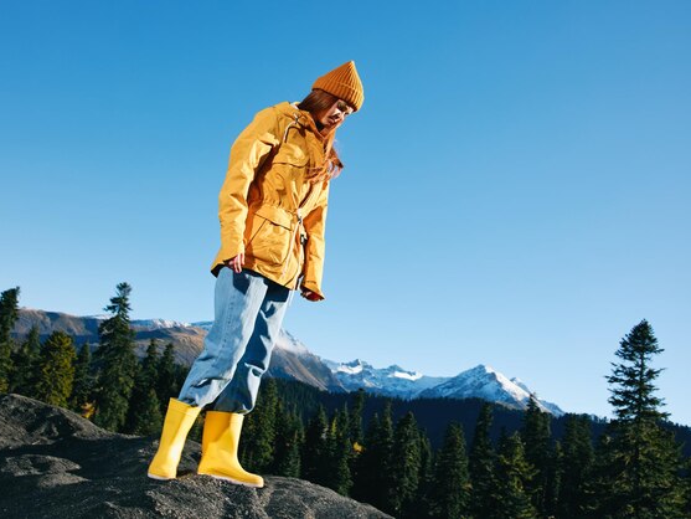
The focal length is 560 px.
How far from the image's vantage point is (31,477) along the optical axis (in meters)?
9.54

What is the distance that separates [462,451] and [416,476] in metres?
6.70

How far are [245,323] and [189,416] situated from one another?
2.73 ft

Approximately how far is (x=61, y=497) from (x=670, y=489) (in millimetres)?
31574

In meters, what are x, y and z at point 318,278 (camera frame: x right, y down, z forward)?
(-0.25, 0.17, 4.98)

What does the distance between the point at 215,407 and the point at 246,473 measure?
2.02 ft

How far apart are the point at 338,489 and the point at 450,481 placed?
10.4 m

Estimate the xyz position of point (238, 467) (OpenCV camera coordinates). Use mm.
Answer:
(-903, 1753, 4663)

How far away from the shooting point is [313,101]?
4801mm

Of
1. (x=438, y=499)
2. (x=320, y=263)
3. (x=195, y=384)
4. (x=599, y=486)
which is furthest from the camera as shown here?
(x=438, y=499)

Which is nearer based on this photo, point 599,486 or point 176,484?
point 176,484

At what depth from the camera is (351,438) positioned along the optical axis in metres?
79.0

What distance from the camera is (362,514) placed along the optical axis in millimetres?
6378

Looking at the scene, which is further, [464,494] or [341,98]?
[464,494]

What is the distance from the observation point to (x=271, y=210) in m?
4.39

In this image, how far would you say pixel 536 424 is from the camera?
183 ft

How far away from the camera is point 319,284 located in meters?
4.97

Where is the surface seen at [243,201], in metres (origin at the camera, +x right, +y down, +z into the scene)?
(-0.79, -0.45, 4.25)

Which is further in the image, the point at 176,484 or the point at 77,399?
the point at 77,399

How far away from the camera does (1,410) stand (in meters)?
30.7

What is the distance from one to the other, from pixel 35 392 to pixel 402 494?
35651mm

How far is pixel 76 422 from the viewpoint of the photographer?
1209 inches

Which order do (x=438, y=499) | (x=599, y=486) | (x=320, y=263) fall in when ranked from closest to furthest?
(x=320, y=263) → (x=599, y=486) → (x=438, y=499)
